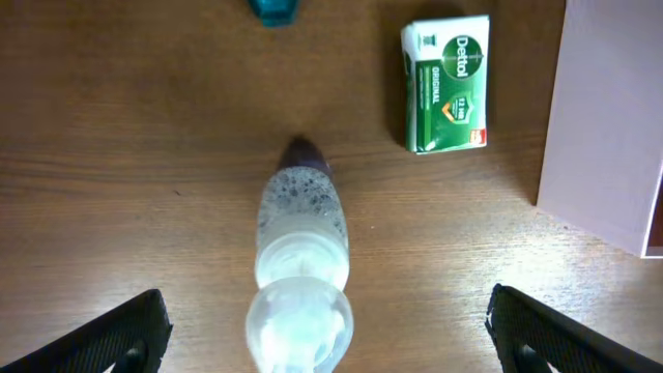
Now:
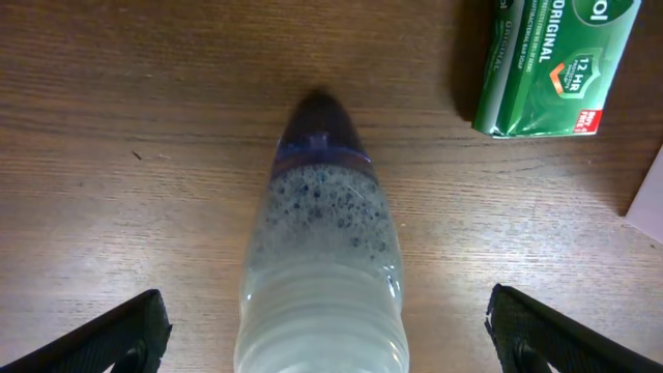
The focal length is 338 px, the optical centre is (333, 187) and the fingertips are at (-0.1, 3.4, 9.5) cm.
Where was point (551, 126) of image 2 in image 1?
[454, 142]
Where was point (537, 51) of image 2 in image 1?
[429, 97]
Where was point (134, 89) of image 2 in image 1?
[176, 148]
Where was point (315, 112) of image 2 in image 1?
[297, 150]
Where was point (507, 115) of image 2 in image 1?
[422, 138]
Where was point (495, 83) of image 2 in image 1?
[411, 119]
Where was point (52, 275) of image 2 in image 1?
[113, 292]
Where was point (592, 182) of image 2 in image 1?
[504, 182]
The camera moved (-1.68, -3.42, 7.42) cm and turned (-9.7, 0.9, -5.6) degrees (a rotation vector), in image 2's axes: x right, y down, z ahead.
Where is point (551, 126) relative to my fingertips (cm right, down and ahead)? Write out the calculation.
In image 1: (454, 142)
Lens distortion: small
Corrected for the turn = (454, 142) rotated by (9.7, -0.9, 5.6) degrees = (459, 95)
Shift in x = 459 - 551 = -92 px
Pixels from centre = 459 - 333 = 126 px
Depth = (focal length · move right - pixels from centre · move ahead) / shift = (338 · (-1.68) - 126 · 7.42) / (-92) = (-567.84 - 934.92) / (-92) = -1502.76 / (-92) = 16.3 cm
Right of the camera ≈ 10.7 cm
Down from the camera ≈ -3.0 cm
From the fingertips = (right, down, depth) - fingertips = (10.7, -3.0, 16.3) - (-0.1, 3.4, 9.5) = (10.8, -6.4, 6.8) cm
Between the fingers? no
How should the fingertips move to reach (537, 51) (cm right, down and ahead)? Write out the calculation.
In image 1: (429, 97)
Lens distortion: small
Corrected for the turn = (429, 97) rotated by (9.7, -0.9, 5.6) degrees = (441, 43)
Shift in x = 441 - 537 = -96 px
Pixels from centre = 441 - 333 = 108 px
Depth = (focal length · move right - pixels from centre · move ahead) / shift = (338 · (-1.68) - 108 · 7.42) / (-96) = (-567.84 - 801.36) / (-96) = -1369.2 / (-96) = 14.3 cm
Right of the camera ≈ 8.8 cm
Down from the camera ≈ -5.8 cm
From the fingertips = (right, down, depth) - fingertips = (8.8, -5.8, 14.3) - (-0.1, 3.4, 9.5) = (8.9, -9.2, 4.8) cm
Between the fingers? no
